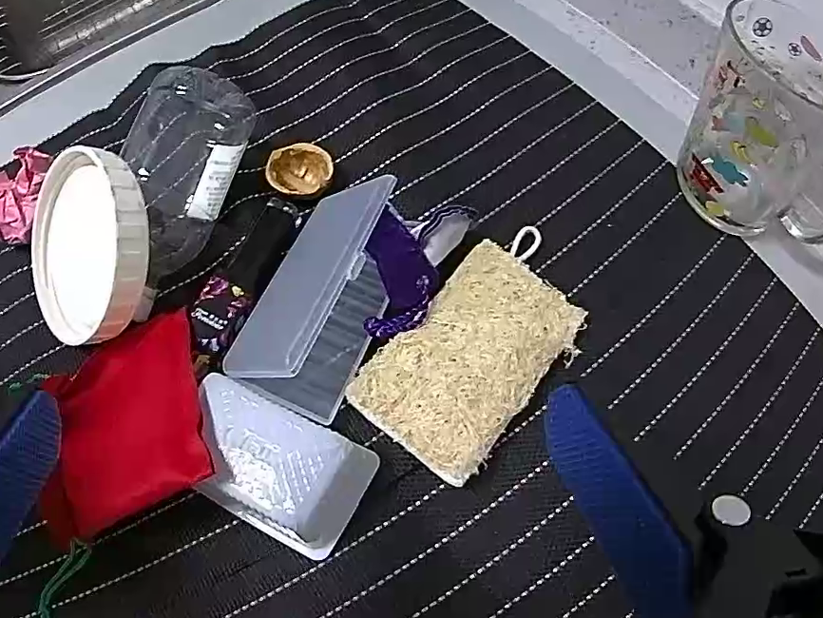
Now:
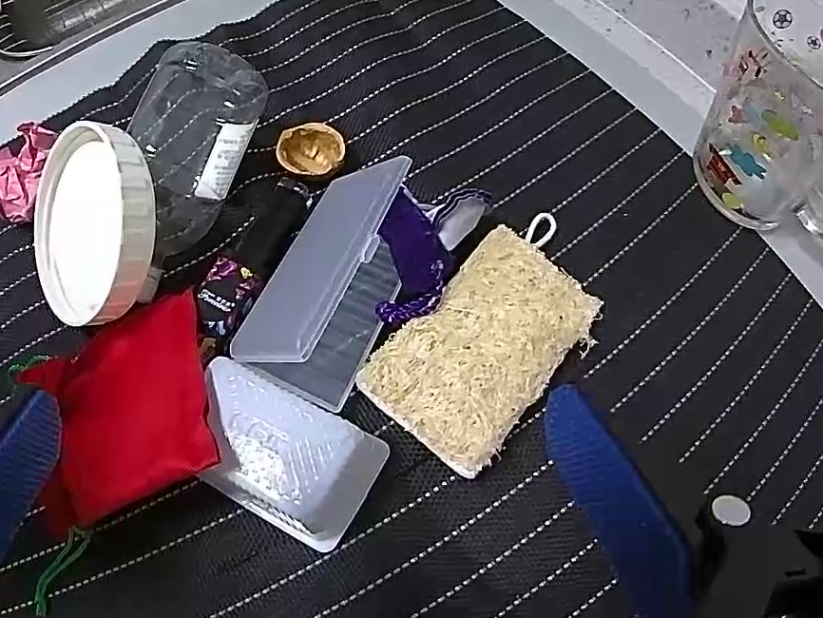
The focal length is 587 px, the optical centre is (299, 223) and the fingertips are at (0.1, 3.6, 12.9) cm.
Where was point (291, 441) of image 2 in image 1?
[283, 453]
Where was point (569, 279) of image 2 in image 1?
[554, 290]
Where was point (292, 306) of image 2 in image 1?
[282, 322]
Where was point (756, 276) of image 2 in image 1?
[741, 281]
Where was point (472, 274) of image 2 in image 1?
[458, 288]
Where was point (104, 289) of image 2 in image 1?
[100, 309]
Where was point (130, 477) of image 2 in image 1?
[128, 490]
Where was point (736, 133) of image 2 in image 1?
[718, 142]
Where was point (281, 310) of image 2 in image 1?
[272, 326]
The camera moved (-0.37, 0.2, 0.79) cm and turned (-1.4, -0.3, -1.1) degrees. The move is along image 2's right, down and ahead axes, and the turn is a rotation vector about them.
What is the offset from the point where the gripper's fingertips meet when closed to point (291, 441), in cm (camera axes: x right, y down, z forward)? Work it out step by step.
Match in image 1: (283, 453)
Lens distortion: small
Without the rotation = (283, 453) rotated by (1.4, 0.3, 1.1) degrees = (282, 436)
Shift in x = 282 − 291 = -9 px, too small to triangulate
Depth by eye ≈ 19.7 cm
Right of the camera ≈ -0.3 cm
Down from the camera ≈ 7.7 cm
Offset = (right, down, depth) − fingertips = (-0.3, 7.7, 19.7) − (0.1, 3.6, 12.9) = (-0.4, 4.1, 6.8) cm
If I closed now, would that point be between the fingertips? no
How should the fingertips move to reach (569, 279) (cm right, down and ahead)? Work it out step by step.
Match in image 1: (554, 290)
Lens distortion: too large to triangulate
Depth by eye ≈ 24.6 cm
Right of the camera ≈ 12.3 cm
Down from the camera ≈ 2.5 cm
Offset = (right, down, depth) − fingertips = (12.3, 2.5, 24.6) − (0.1, 3.6, 12.9) = (12.2, -1.1, 11.7) cm
If I closed now, would that point be between the fingertips? no
